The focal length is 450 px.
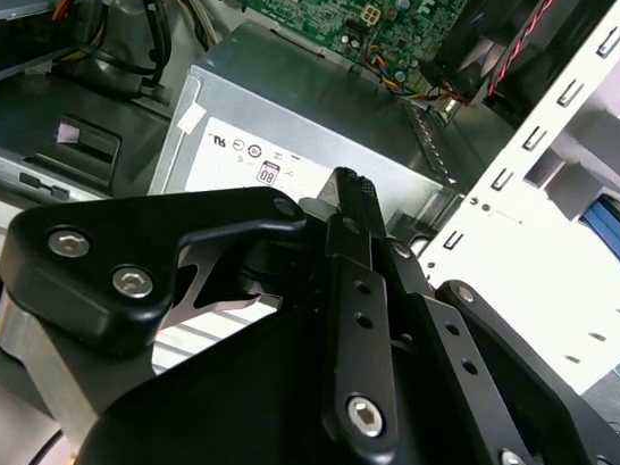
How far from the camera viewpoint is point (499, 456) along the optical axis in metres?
0.066

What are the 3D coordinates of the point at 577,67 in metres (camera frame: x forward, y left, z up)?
(0.173, -0.105, 0.065)

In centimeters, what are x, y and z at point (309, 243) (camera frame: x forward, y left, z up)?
(11.5, 0.0, -0.3)

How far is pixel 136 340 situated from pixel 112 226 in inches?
0.91

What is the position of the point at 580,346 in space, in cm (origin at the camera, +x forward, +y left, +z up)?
(49.5, -30.2, -12.7)

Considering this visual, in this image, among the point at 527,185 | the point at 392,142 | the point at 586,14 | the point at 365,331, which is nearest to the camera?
the point at 365,331

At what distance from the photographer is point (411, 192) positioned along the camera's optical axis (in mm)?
223

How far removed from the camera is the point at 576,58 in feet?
0.562

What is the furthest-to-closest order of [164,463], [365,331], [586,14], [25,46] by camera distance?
[25,46], [586,14], [365,331], [164,463]

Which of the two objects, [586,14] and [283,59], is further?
[283,59]

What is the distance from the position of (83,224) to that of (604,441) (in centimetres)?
10.4

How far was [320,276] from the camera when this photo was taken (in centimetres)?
10.2

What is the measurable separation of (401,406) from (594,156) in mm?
373

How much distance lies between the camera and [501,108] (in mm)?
203

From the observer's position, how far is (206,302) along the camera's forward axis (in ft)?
0.346

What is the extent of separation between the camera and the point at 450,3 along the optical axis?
11.79 inches

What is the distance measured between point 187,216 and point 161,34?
0.271 m

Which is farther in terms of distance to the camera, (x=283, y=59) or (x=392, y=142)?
(x=283, y=59)

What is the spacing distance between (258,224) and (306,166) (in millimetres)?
119

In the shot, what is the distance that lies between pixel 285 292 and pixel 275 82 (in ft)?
0.488

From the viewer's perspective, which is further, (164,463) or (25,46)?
(25,46)

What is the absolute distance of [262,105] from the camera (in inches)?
8.01

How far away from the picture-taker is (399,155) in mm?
227
